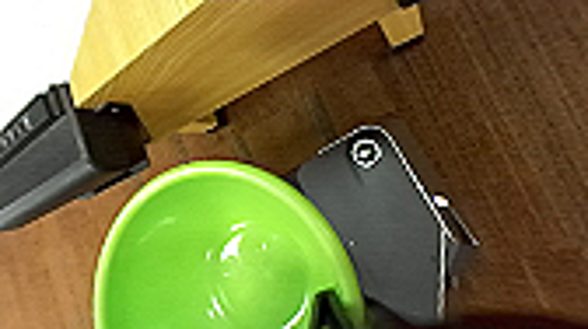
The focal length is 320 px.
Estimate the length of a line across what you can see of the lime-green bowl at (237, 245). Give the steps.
Physical size: about 11.6 cm
Edges: (103, 245), (341, 245)
Apparent size = 341 - 103 = 238 px
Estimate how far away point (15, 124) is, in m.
0.259
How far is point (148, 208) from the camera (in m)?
0.158
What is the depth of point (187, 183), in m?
0.158
